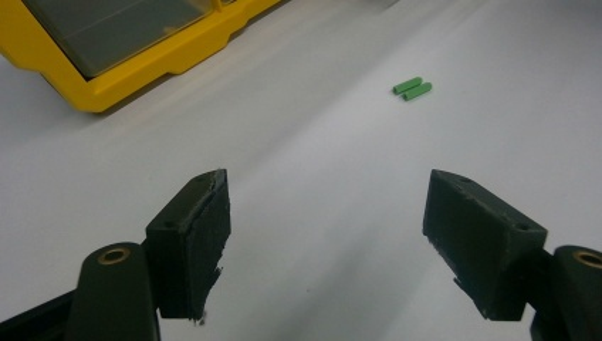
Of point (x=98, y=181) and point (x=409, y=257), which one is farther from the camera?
Point (x=98, y=181)
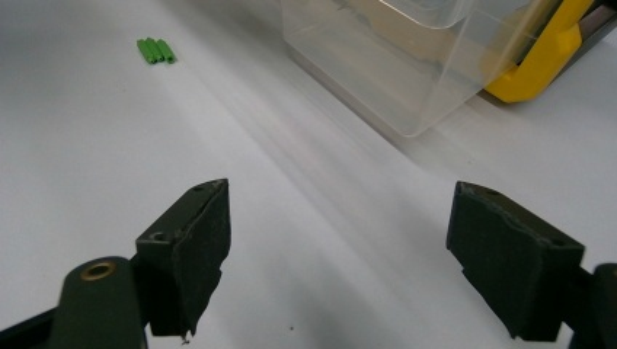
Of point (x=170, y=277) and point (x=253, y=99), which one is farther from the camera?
Point (x=253, y=99)
